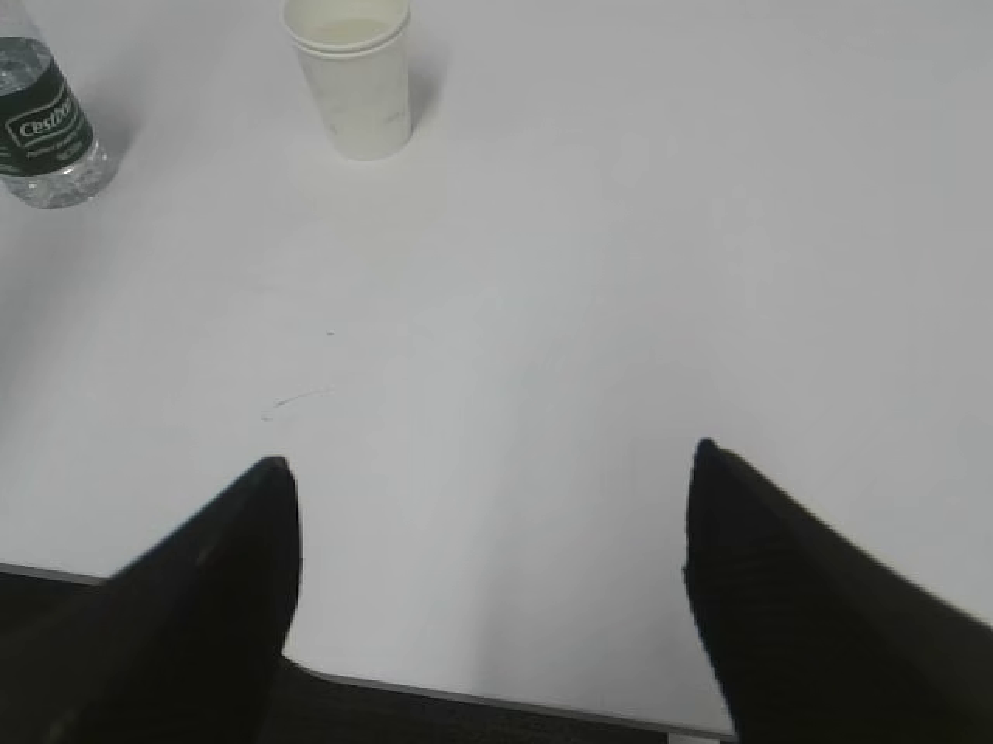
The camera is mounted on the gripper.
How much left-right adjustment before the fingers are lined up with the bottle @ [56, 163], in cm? left: 24 centimeters
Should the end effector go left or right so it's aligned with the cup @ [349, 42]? left
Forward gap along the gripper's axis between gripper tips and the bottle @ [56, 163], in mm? about 339 millimeters
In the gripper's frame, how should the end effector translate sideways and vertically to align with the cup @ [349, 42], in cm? left: 8 centimeters, up: 5 centimeters
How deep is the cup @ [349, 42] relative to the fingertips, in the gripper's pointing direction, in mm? about 377 millimeters
